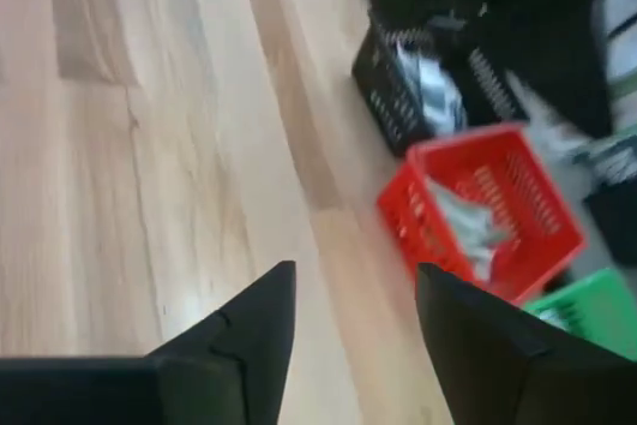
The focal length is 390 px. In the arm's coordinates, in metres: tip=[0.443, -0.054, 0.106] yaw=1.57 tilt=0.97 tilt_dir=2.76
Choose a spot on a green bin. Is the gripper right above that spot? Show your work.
Green bin: at (592, 309)
Where the gripper would land: (230, 344)
Offset right in the picture ~ 0.287 m
Offset up in the picture ~ 0.049 m
Picture right, in the arm's axes = (cos(yaw), sin(yaw)) = (cos(1.57), sin(1.57)) = (0.001, 1.000)
Picture up, in the arm's axes = (-sin(yaw), cos(yaw)) = (-1.000, 0.001)
Move = offset right * picture right + offset up * picture up = 0.287 * (0.001, 1.000) + 0.049 * (-1.000, 0.001) = (-0.049, 0.287) m
Goal = tip + move = (0.443, -0.054) + (-0.049, 0.287) = (0.394, 0.233) m
Distance to move = sqrt((-0.049)**2 + 0.287**2) = 0.291 m
Lined up (within 0.02 m)? 0.291 >= 0.02, so no
